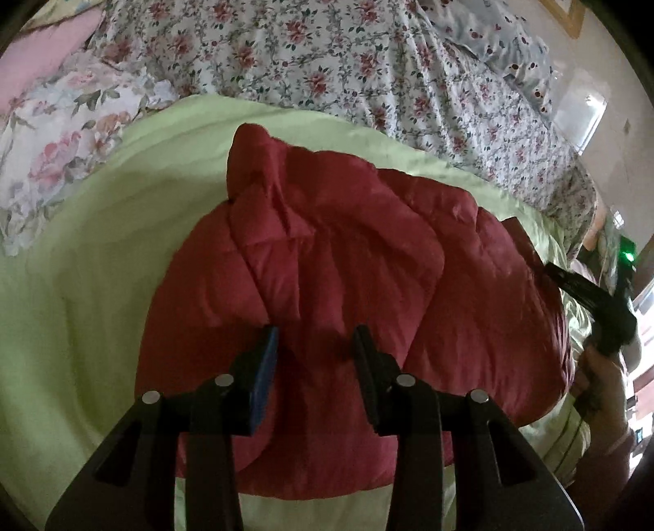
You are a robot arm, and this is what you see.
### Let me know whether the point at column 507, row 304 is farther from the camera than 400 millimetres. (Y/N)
N

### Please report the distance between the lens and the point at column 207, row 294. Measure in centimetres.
12 centimetres

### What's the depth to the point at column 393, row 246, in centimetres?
17 centimetres

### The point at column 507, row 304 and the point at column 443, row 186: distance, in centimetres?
15 centimetres

